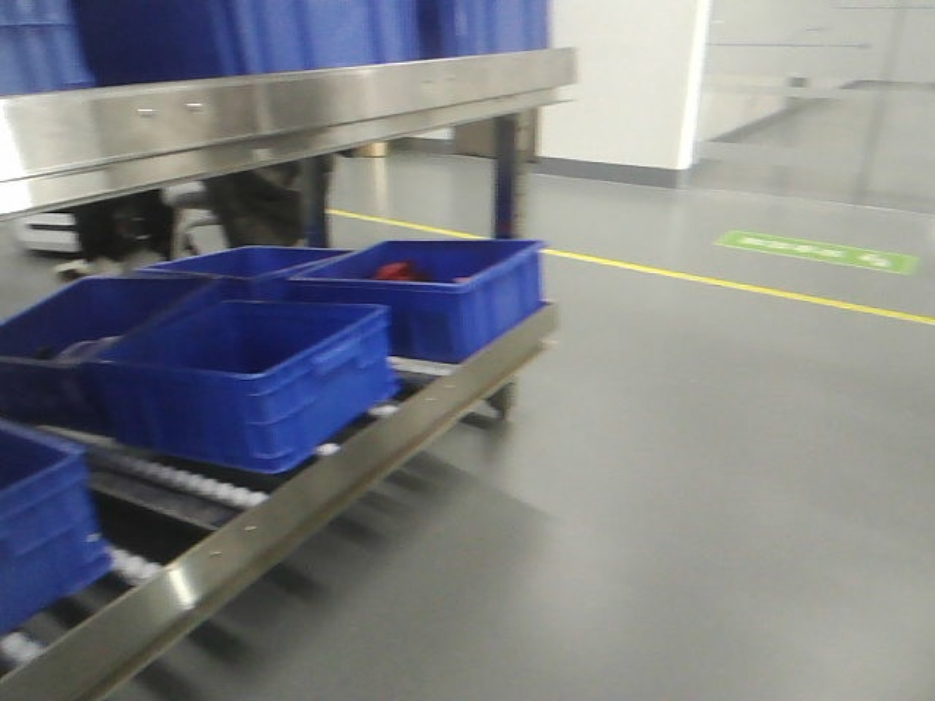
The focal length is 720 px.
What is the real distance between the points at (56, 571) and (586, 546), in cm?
94.9
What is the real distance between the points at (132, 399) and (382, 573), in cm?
55.3
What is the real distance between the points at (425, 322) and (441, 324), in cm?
4.0
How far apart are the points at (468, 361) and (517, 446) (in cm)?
44.0
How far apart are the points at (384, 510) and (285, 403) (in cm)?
56.7
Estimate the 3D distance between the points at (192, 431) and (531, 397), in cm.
105.0
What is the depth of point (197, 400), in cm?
115.2
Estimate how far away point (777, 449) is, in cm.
175.1
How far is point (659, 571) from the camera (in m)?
1.356
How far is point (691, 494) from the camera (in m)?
1.557
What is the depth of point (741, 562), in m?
1.382
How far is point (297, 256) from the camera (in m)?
2.002
